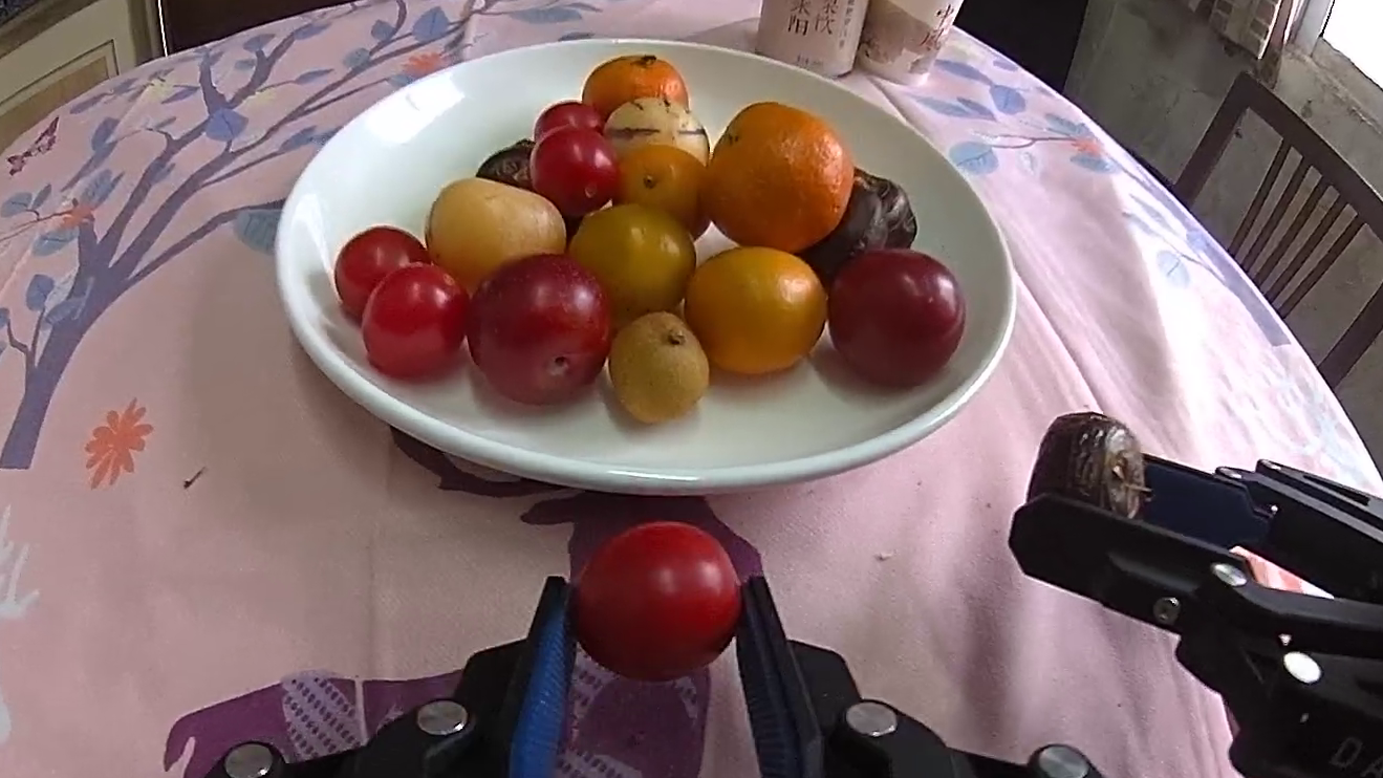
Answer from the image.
The paper cup doesn't move, so does the red tomato at pixel (660, 592) have to travel farther from the camera or closer to the camera to get to it? farther
Horizontally in the image, is the paper cup on the left or the right of the red tomato at pixel (660, 592)? right
In the wrist camera's frame, what's the left/right, up/down and forward/back translation from the white plate at pixel (805, 423) to the paper cup at pixel (915, 1)? (in m) Positive means right and up and forward. [0.118, 0.264, 0.125]
Check this for me: is the red tomato at pixel (660, 592) wider than 0.06 metres? no
On screen, is the white plate at pixel (805, 423) positioned down or up compared with the red tomato at pixel (660, 592)? up
